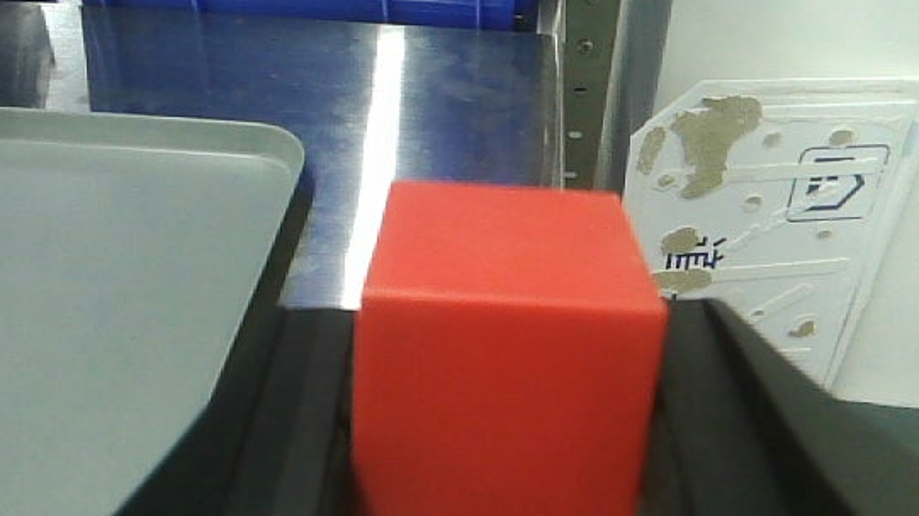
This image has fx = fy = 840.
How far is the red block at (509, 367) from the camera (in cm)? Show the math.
Real span ≈ 3.2 cm
Edges: (356, 359), (656, 376)
Apparent span = √((656 - 356)² + (376 - 359)²) = 300 px
Depth = focal length × real span / apparent span = 840 × 3.2 / 300 = 9.0 cm
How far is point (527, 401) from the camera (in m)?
0.092
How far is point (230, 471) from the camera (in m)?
0.079
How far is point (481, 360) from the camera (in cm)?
9.0
